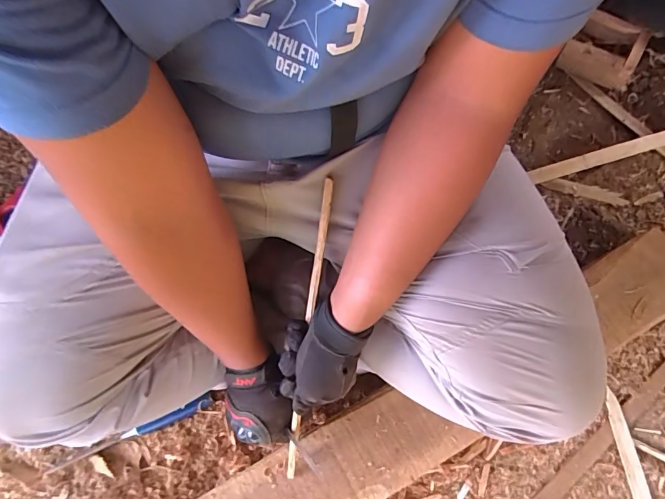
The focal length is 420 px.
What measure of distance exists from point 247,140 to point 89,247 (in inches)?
8.02

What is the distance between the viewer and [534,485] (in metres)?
0.556

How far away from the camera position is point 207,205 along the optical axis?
0.368 m

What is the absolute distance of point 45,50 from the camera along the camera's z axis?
0.226m

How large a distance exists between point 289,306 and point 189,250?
20.4 centimetres

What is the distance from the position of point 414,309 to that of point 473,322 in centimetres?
5.8

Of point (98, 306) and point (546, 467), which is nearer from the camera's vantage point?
point (98, 306)

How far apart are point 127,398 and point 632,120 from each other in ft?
2.918

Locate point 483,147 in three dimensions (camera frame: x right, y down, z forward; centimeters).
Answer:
(12.6, -8.3, 34.7)

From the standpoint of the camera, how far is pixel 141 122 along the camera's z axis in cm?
29.9

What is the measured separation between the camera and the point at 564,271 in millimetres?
401

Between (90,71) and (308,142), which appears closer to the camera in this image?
(90,71)

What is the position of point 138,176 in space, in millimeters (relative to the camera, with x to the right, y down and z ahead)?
(-139, -51, 313)

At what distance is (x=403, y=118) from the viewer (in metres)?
0.375

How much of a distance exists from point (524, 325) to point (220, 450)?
45.5 cm

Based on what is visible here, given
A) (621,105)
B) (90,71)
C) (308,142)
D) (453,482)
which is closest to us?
(90,71)

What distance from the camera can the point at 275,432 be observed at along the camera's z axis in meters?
0.500

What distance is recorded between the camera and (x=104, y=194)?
12.24 inches

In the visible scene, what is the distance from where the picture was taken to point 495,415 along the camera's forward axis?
1.284ft

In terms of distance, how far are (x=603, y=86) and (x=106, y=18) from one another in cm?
83.0

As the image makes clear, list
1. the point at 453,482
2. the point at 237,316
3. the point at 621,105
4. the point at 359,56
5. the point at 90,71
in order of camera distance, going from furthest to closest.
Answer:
1. the point at 621,105
2. the point at 453,482
3. the point at 237,316
4. the point at 359,56
5. the point at 90,71

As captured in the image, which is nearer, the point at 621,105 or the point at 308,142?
the point at 308,142

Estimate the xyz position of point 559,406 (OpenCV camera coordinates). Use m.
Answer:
(0.208, 0.145, 0.366)
